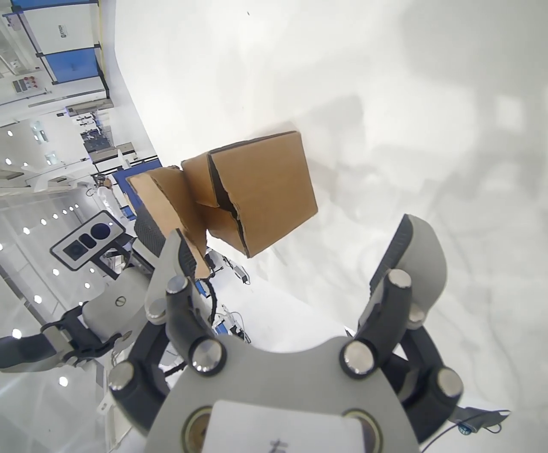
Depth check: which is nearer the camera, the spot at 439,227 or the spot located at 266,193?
the spot at 439,227
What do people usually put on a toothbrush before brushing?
Toothpaste
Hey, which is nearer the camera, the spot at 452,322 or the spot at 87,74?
the spot at 452,322
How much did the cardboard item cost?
Can't tell from the photo
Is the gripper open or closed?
The gripper is open.
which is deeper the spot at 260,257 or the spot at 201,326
the spot at 260,257
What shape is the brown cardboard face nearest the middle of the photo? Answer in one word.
Rectangular
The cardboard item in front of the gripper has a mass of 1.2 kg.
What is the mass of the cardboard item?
1.2 kg
